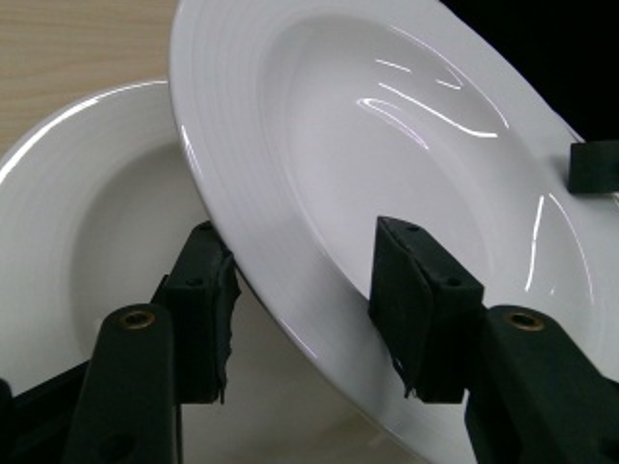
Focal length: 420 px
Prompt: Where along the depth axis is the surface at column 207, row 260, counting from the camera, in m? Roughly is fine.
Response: Around 0.08 m.

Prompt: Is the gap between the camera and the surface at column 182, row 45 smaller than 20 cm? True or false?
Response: True.

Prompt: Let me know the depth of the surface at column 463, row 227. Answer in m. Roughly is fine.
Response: About 0.20 m from the camera.

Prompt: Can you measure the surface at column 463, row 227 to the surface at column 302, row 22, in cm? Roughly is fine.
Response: Best guess: 11 cm.

